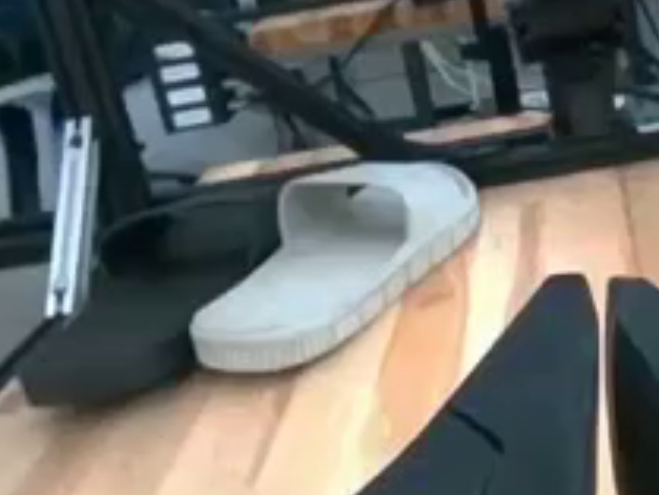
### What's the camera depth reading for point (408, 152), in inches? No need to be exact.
About 30 inches.

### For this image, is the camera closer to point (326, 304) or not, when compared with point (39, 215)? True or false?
True.

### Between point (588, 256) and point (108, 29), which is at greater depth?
Point (108, 29).

